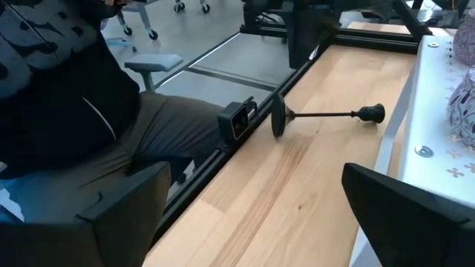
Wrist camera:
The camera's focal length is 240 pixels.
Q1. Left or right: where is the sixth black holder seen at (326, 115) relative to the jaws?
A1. right

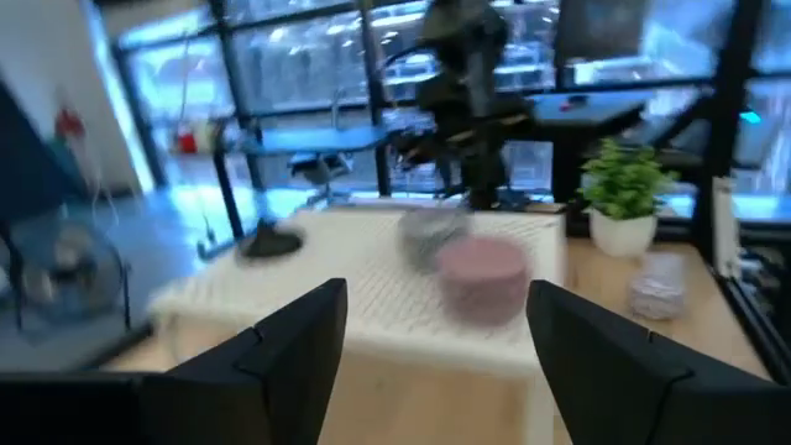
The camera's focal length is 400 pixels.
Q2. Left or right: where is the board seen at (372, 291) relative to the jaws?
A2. left

